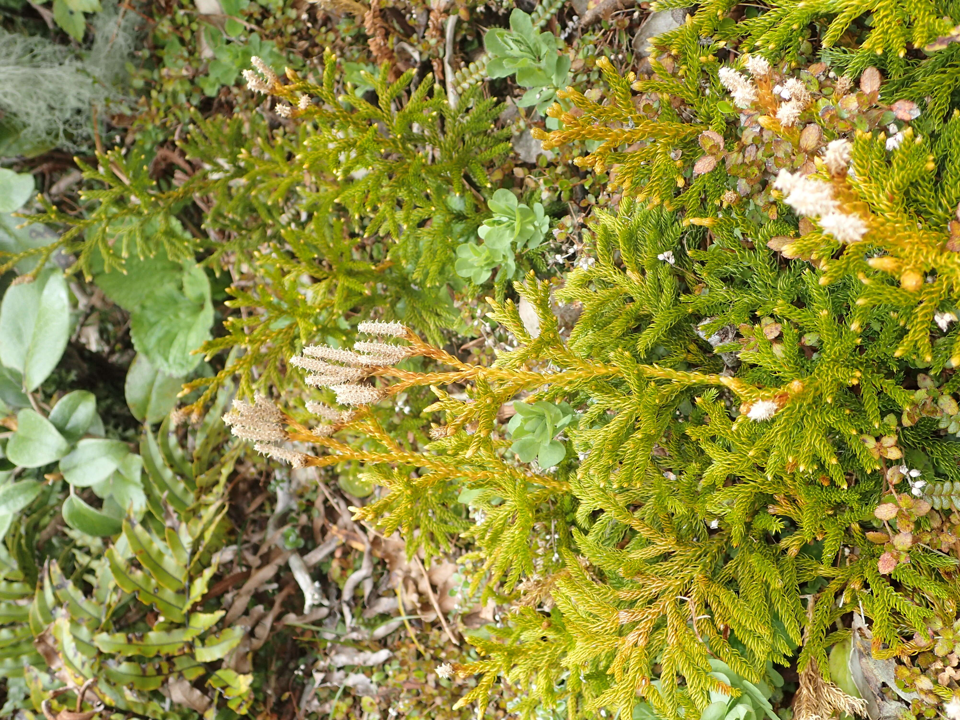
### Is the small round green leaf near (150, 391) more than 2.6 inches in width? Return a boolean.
False

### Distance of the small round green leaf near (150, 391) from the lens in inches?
17.4

